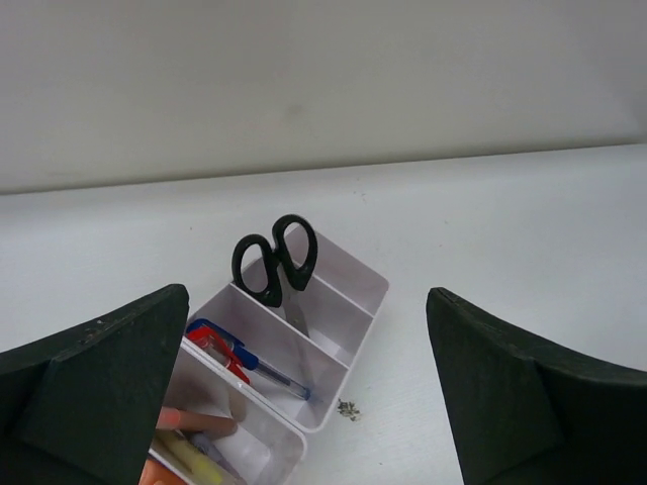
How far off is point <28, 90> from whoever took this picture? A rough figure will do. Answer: 28 cm
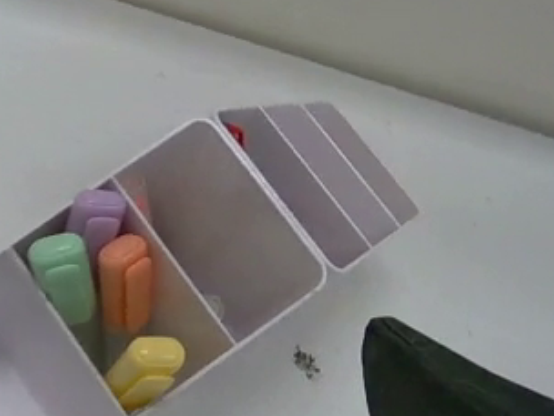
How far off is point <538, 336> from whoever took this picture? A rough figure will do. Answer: 55 cm
